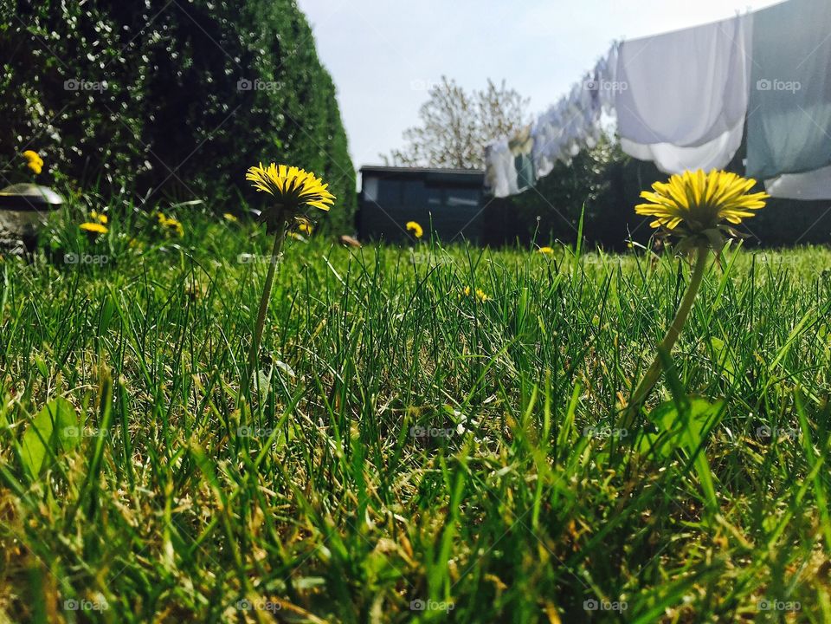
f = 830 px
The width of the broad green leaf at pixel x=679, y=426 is 0.017 m.
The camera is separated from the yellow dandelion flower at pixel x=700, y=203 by 0.261 m.
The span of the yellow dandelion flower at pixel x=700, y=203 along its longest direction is 0.042 m.
